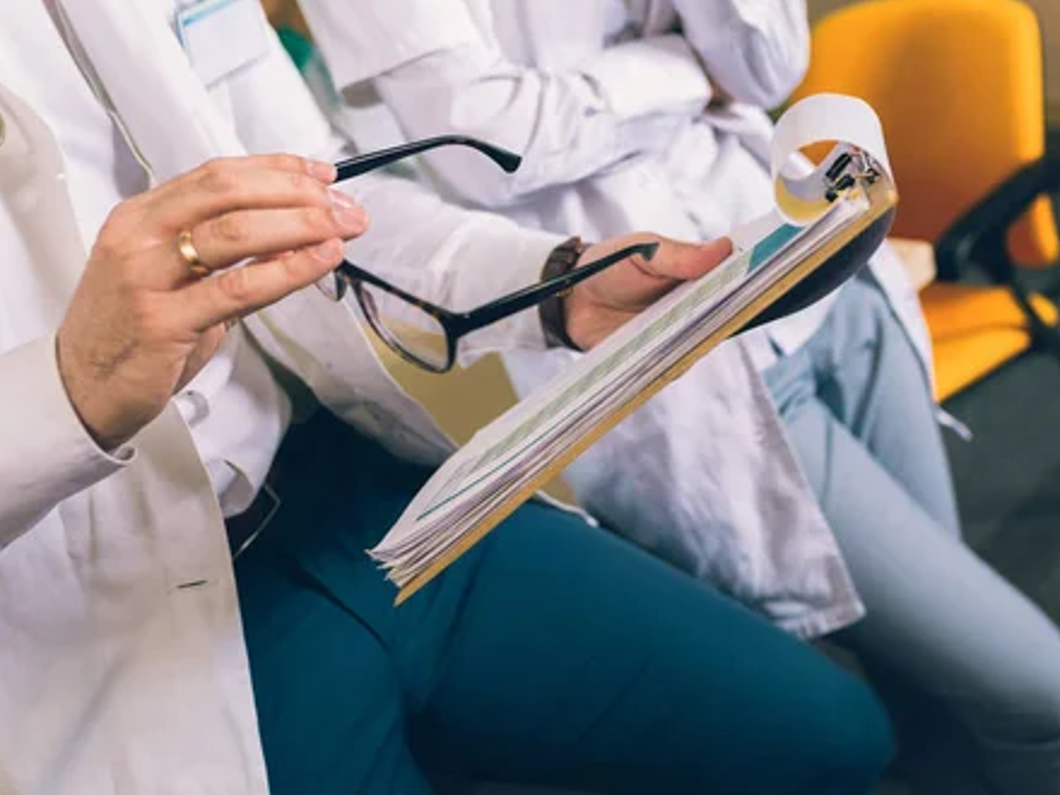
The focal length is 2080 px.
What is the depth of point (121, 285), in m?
0.871
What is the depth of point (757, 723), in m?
1.095
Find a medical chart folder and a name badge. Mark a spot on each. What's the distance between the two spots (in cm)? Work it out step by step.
Medical chart folder: pixel (668, 336), depth ≈ 89.0 cm
Name badge: pixel (222, 30), depth ≈ 113.3 cm
Offset across the image ≈ 29.5 cm
Depth offset = 113.3 - 89.0 = 24.3 cm
Distance = √(offset across the image² + depth offset²) = √(29.5² + 24.3²) = 38.2 cm
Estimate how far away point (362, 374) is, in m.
1.109
